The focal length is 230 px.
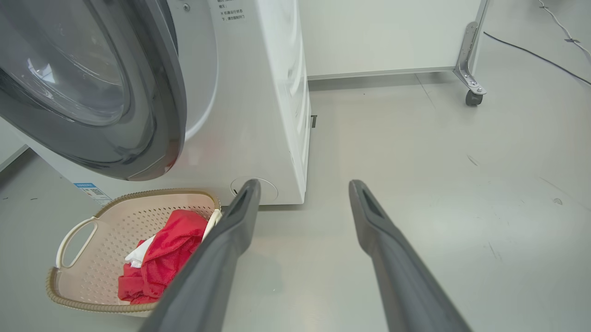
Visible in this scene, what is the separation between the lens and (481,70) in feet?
3.072

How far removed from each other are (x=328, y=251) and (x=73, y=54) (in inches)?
23.15

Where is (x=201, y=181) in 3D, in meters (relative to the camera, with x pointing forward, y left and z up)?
(0.507, 0.209, -0.004)

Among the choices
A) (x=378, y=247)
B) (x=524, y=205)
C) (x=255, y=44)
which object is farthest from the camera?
(x=524, y=205)

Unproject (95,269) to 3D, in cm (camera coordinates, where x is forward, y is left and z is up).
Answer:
(43.5, 39.5, -17.9)

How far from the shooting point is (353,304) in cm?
41.5

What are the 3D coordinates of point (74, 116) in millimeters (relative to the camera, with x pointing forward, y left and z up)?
(375, 377, 107)

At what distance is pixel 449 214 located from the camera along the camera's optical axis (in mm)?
513

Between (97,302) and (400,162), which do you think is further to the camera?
(400,162)

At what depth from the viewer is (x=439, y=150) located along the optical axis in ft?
2.162

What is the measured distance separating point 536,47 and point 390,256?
5.217 ft

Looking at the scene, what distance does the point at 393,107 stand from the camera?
2.765 ft

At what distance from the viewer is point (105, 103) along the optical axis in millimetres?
391

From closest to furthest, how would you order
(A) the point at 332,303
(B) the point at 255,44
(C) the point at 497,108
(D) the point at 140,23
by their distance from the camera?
(D) the point at 140,23
(B) the point at 255,44
(A) the point at 332,303
(C) the point at 497,108

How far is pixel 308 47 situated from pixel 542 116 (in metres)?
0.811

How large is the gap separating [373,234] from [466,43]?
1008 mm

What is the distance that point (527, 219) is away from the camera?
47.2 centimetres

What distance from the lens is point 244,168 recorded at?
467 mm

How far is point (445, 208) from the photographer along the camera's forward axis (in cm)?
52.4

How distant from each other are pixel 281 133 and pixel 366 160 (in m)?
0.362

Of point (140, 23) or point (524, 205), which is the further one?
point (524, 205)

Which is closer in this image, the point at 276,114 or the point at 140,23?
the point at 140,23

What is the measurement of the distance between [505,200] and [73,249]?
1.090m
